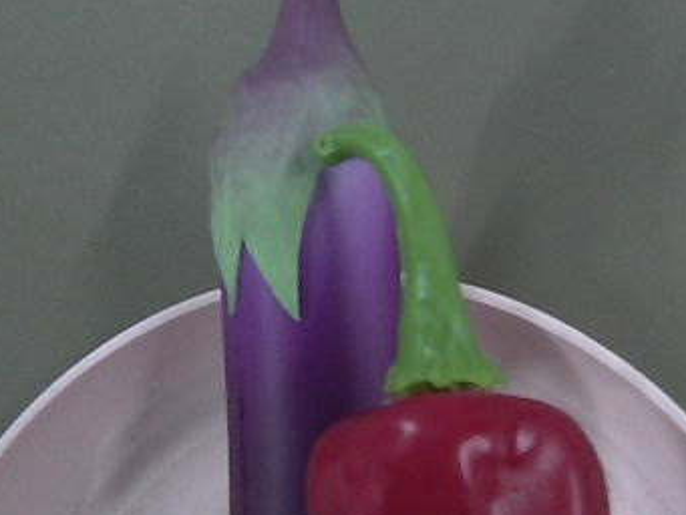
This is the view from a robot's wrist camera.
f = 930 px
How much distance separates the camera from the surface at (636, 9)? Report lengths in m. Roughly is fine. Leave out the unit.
0.23
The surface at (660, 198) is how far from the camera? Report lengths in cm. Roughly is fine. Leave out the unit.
22
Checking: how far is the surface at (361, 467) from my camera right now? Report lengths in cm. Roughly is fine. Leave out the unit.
12
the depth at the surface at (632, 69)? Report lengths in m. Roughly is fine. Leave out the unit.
0.23
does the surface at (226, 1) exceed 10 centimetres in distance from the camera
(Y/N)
Y
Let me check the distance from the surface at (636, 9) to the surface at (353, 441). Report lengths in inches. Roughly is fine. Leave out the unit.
6
